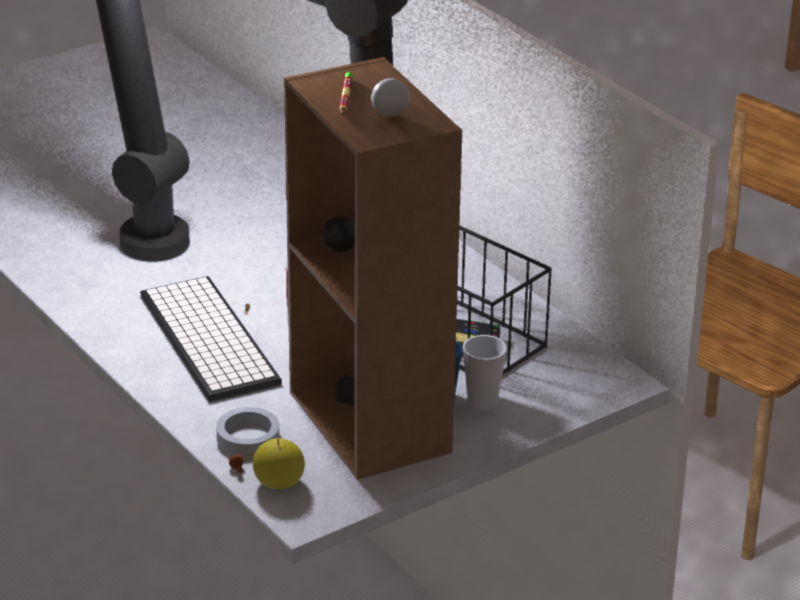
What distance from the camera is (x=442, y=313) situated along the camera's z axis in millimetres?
3343

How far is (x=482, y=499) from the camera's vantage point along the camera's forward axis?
434.1 cm

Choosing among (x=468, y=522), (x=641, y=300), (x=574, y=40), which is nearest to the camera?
(x=641, y=300)

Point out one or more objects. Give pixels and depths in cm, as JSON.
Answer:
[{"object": "keyboard", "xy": [210, 339], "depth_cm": 373.8}, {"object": "ball", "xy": [390, 97], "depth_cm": 317.8}]

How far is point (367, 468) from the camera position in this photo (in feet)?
11.261

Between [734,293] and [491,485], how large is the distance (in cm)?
85.2

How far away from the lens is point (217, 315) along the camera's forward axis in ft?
12.474

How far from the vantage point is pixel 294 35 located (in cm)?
439.8

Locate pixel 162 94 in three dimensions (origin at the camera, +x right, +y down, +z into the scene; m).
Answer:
(-0.497, -0.430, 4.550)

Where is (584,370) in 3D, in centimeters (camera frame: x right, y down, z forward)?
(31.4, 12.0, 370.2)

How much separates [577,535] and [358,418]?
0.860 meters

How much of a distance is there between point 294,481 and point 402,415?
19.8cm

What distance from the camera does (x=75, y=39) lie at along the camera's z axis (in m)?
6.912

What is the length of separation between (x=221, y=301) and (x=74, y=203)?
481mm

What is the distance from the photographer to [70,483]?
4954 mm

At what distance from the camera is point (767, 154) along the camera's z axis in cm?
478.0

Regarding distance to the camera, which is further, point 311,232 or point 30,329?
point 30,329

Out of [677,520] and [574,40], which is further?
[574,40]
